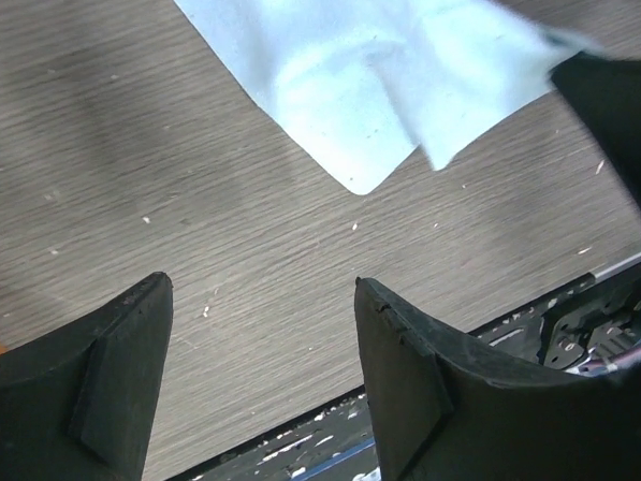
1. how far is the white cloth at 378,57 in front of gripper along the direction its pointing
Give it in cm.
About 7.7 cm
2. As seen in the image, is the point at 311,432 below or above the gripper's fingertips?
Below
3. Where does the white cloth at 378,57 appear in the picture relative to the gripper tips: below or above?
Above
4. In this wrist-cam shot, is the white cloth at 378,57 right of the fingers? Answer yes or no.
Yes
